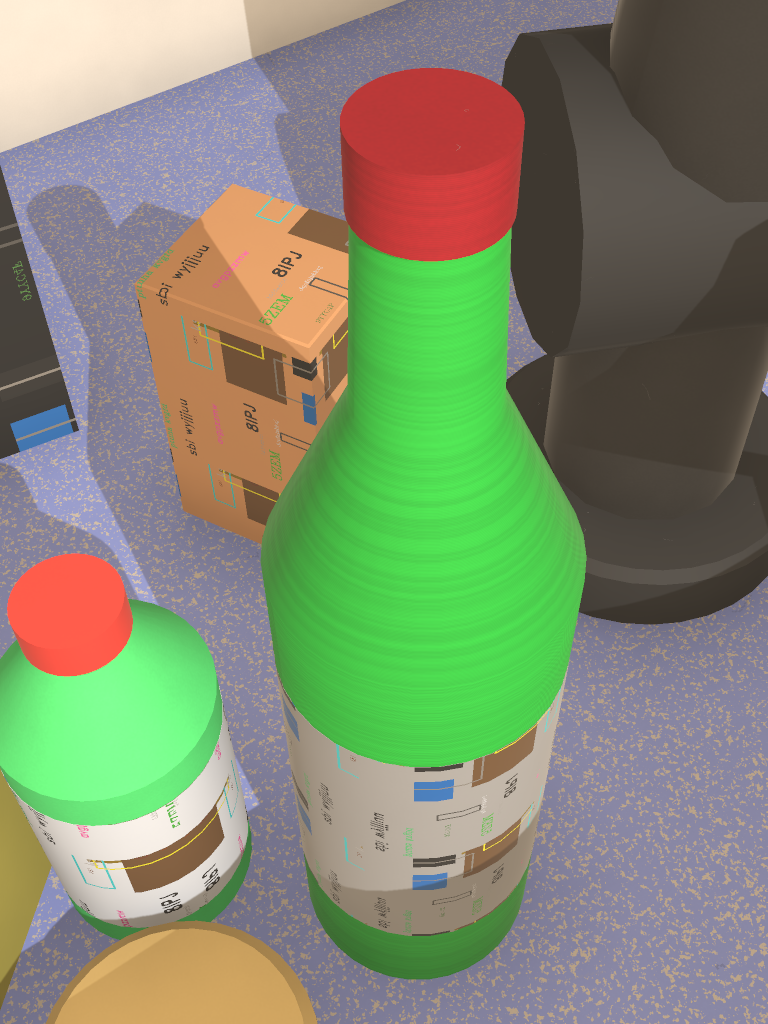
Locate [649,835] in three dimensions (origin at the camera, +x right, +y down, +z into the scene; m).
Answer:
(0.094, 0.115, 0.444)

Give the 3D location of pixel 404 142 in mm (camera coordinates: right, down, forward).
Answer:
(3, -59, 199)

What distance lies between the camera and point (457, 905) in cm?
36.7

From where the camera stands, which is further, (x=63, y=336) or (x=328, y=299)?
(x=63, y=336)

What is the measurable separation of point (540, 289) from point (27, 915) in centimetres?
27.2

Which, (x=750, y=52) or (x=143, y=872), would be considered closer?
(x=750, y=52)

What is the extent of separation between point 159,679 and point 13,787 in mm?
55

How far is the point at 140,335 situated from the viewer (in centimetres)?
60.9

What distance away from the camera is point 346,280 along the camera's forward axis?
0.438 m

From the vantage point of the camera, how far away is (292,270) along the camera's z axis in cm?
44.2

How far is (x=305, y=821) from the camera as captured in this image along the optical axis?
0.365 meters

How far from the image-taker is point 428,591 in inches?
10.12

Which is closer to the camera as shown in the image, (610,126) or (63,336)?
(610,126)

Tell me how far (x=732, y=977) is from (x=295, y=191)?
17.84 inches

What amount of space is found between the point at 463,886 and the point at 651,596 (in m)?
0.165

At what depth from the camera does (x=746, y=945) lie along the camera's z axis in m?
0.419

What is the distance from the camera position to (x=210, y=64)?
75.1cm
